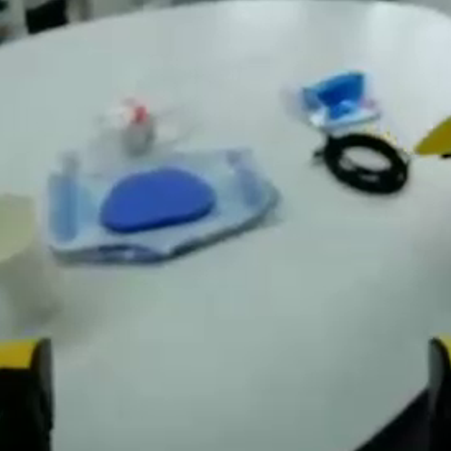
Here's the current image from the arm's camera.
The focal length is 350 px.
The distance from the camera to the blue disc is 325 millimetres.
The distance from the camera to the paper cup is 191 millimetres.
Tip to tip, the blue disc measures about 108 millimetres.
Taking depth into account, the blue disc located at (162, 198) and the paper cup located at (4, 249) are 161 millimetres apart.
